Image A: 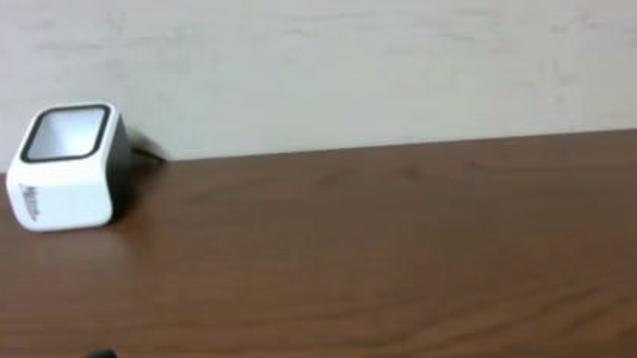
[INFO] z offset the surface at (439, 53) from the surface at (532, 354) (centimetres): 26.0
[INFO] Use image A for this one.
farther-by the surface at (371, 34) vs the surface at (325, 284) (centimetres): 16.8
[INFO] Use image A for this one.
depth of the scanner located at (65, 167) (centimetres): 47.3
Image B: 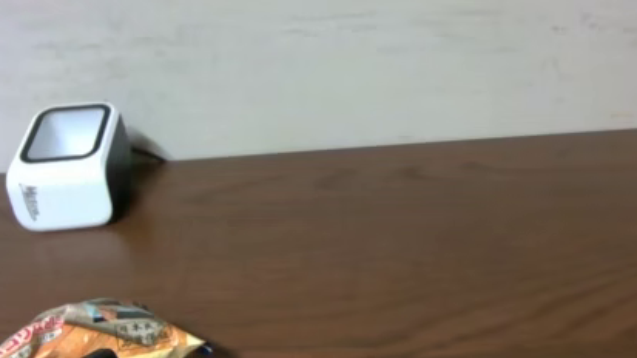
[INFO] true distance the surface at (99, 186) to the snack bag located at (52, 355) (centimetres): 24.3
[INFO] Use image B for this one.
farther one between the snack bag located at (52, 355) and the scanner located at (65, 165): scanner
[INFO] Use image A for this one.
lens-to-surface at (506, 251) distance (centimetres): 39.4
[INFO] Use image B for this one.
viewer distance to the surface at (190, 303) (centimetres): 38.0
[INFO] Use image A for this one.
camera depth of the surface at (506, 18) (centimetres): 53.6
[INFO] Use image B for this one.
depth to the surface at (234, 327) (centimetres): 35.0
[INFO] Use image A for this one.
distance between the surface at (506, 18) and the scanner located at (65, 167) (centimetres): 46.4
